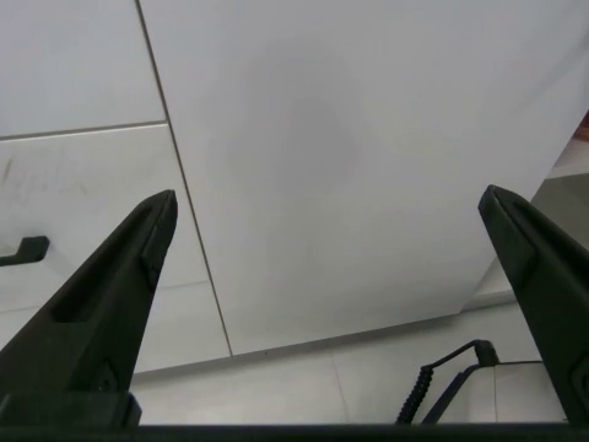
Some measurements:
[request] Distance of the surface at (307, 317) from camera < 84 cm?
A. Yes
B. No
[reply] A.
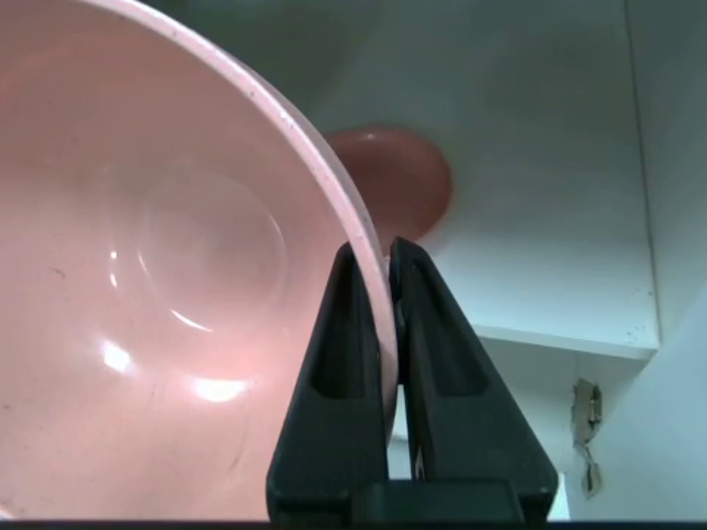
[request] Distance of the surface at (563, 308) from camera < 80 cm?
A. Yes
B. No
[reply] A.
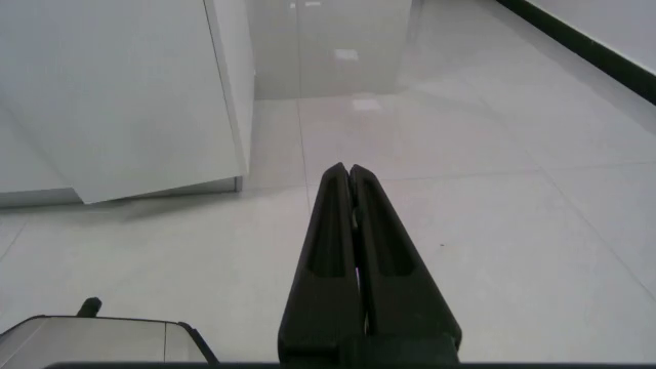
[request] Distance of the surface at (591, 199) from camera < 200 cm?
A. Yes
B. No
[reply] A.
